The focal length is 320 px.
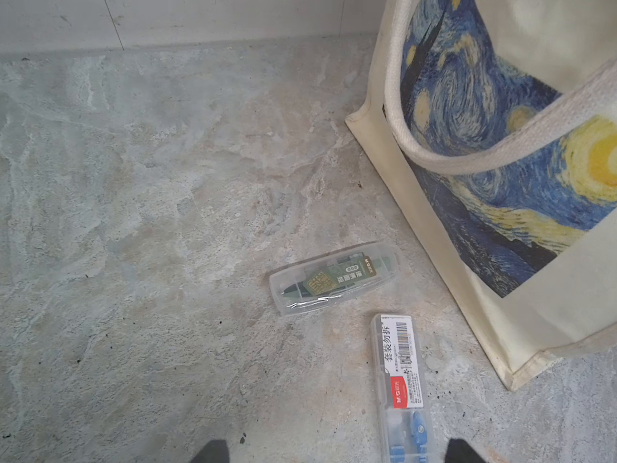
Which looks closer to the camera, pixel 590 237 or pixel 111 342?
pixel 590 237

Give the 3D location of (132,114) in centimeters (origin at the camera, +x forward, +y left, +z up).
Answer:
(40.4, 19.8, 12.3)

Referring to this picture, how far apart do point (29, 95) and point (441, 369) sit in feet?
1.696

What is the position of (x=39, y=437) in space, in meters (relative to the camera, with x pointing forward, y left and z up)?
(0.233, 0.190, -0.137)

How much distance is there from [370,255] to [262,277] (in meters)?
0.108

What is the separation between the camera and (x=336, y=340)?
28.3 centimetres

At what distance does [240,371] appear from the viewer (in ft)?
0.865

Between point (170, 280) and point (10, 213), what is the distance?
15.9cm

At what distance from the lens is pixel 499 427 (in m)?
0.251

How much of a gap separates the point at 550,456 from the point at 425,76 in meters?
0.318

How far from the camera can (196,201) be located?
34.9 centimetres

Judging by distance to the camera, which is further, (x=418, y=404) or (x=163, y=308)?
(x=163, y=308)

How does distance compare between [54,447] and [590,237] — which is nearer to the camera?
[590,237]

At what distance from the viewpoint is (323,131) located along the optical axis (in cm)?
41.9

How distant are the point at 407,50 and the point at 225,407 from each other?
312 millimetres

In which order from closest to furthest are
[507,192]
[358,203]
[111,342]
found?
[507,192]
[111,342]
[358,203]

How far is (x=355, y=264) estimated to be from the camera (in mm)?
305

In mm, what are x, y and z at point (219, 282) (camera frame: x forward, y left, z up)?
(305, 81, -46)

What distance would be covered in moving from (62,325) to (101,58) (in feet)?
1.074

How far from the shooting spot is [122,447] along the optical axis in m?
0.232

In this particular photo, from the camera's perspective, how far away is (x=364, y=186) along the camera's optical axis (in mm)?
378

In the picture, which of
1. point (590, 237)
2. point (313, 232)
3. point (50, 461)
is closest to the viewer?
point (590, 237)

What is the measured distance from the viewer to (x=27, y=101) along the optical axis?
0.400 metres
